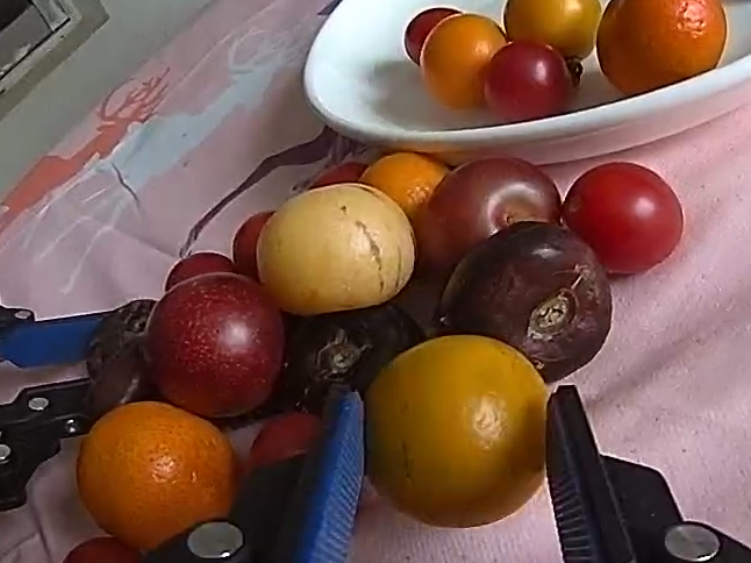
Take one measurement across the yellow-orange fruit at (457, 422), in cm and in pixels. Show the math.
True size: about 3.7 cm
Opposite edges: (457, 335), (457, 528)
Apparent size = 528 - 335 = 193 px
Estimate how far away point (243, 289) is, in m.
0.178
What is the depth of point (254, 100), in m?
0.408
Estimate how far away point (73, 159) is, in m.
0.462
